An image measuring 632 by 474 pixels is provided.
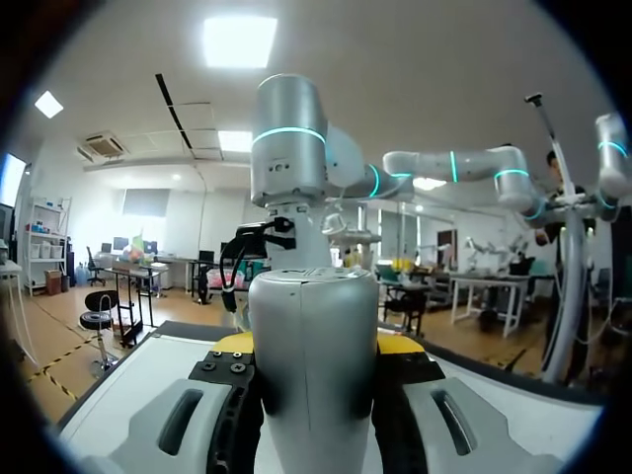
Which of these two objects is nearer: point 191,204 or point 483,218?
point 483,218

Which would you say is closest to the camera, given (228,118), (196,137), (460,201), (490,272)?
(228,118)

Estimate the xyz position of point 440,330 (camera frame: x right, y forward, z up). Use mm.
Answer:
(1689, 2419, -1212)

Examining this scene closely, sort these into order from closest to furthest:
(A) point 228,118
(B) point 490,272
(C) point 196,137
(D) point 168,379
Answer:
(D) point 168,379 < (A) point 228,118 < (C) point 196,137 < (B) point 490,272

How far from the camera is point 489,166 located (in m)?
0.432

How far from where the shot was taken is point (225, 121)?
7.265 feet

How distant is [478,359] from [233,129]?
4.045 metres

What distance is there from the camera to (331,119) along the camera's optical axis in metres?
2.294

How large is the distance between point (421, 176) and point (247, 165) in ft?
11.492

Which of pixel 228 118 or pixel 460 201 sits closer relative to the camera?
pixel 228 118

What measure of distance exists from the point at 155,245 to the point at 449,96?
5.693 m

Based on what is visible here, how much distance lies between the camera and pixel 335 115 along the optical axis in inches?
85.84

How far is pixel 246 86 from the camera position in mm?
1607

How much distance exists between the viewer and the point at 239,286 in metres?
1.257

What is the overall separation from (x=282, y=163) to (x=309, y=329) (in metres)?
0.191

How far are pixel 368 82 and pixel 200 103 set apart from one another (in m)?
1.878

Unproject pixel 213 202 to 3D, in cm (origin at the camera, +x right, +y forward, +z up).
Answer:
(-237.4, 414.7, 91.9)

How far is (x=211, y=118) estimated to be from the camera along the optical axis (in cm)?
208.4

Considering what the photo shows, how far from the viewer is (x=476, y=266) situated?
286.3 cm

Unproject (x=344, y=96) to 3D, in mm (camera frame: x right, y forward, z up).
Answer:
(248, 1822, 1585)

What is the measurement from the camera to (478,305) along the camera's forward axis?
3.009m

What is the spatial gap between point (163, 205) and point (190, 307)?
98.61 inches
